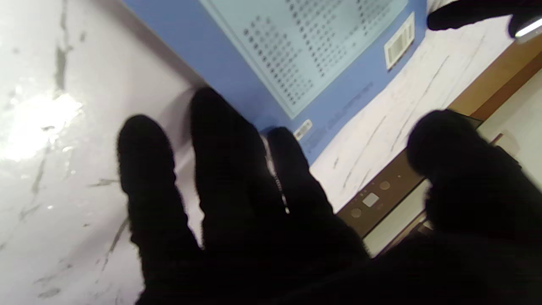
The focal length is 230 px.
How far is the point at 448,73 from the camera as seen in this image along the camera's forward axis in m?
0.291

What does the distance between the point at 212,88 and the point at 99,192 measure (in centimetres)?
6.9

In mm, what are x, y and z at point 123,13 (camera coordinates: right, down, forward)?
(-48, -47, 78)

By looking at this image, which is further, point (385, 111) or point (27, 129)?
point (385, 111)

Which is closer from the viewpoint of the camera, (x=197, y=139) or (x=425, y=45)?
(x=197, y=139)

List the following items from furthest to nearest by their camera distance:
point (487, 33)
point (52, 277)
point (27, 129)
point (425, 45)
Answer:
point (487, 33) → point (425, 45) → point (52, 277) → point (27, 129)

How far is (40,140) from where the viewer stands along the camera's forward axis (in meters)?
0.081

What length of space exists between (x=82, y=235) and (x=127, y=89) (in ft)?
0.244

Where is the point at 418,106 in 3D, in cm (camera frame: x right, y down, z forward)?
(19.2, -5.8, 28.8)

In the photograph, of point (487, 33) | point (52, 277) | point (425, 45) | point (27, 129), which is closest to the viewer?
point (27, 129)

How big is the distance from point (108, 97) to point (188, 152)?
0.146 ft

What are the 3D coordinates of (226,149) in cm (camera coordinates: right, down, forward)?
(-1.5, -0.1, 8.8)

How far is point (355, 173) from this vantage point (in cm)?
27.9

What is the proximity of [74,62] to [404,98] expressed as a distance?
0.277 metres

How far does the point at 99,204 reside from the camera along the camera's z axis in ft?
0.348

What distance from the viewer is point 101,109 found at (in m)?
0.087

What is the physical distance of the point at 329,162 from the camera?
8.76 inches

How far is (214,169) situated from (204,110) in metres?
0.030

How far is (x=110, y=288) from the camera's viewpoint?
5.36 inches

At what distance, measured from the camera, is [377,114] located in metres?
0.231

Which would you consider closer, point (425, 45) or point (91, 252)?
point (91, 252)

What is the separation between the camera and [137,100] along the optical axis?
9.4cm

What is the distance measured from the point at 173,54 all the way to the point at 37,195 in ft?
0.252
